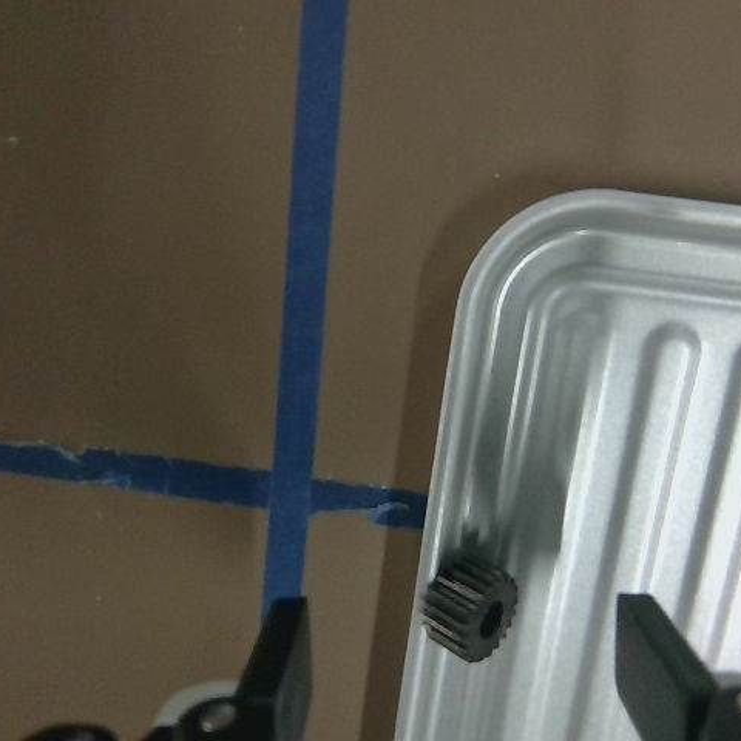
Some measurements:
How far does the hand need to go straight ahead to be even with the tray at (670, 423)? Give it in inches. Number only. 0.4
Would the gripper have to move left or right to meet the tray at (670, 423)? right
